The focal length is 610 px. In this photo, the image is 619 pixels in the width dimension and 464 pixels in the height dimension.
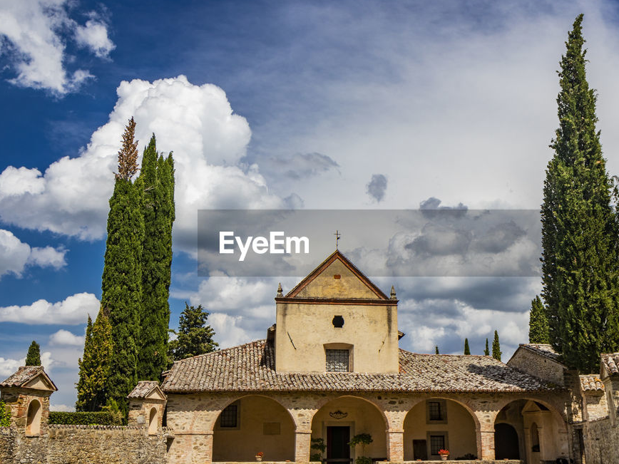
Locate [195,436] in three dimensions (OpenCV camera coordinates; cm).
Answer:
(-445, 804, 2385)

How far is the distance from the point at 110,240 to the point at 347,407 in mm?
13935

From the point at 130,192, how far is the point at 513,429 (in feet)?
73.5

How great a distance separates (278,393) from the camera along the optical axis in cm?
2432

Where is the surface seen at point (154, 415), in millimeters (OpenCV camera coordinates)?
(-5882, 7004, 23188)

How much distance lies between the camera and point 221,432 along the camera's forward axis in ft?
88.2

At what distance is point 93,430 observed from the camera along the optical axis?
64.7 ft

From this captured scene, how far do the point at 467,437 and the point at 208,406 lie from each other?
40.4 ft

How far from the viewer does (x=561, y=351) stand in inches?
950

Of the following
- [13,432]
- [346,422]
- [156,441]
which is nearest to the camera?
[13,432]

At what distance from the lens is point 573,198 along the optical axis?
24.2 metres

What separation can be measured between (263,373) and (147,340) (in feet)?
25.1

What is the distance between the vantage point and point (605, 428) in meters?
17.4

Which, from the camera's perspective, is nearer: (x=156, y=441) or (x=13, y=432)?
(x=13, y=432)

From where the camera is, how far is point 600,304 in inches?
908

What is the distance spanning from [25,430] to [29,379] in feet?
4.52

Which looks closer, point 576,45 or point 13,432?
point 13,432

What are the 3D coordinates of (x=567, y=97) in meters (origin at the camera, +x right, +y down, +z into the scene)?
(11.19, -5.84, 25.98)

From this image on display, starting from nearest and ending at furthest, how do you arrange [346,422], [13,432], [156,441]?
[13,432] → [156,441] → [346,422]

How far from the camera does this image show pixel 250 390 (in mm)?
23945

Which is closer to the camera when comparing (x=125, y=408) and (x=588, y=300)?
(x=588, y=300)

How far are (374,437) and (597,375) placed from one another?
10.0 meters

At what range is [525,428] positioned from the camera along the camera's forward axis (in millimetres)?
28523
